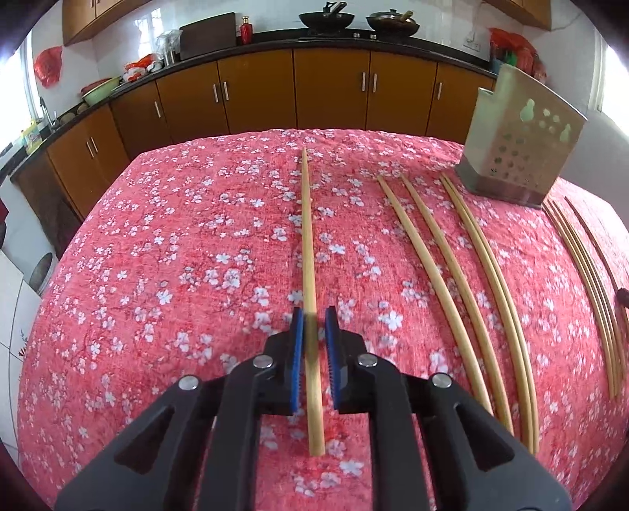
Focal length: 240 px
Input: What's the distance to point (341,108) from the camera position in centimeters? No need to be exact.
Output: The photo places point (341,108) at a depth of 108 centimetres.
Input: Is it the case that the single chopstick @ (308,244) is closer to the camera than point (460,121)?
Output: Yes
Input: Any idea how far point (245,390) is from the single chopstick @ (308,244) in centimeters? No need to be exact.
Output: distance from point (245,390) to the single chopstick @ (308,244) is roughly 11 centimetres
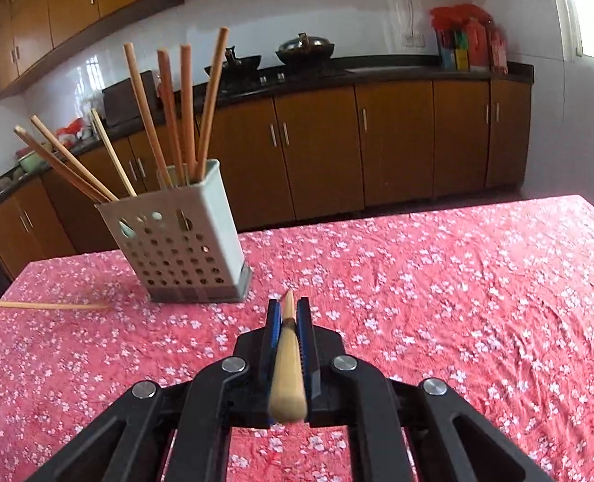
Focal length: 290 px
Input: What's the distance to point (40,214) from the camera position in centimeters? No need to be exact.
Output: The photo places point (40,214) at a depth of 123 centimetres.
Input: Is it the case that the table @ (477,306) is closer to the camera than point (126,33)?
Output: Yes
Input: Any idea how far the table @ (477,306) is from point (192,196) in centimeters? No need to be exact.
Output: distance from the table @ (477,306) to point (192,196) is roughly 29 centimetres
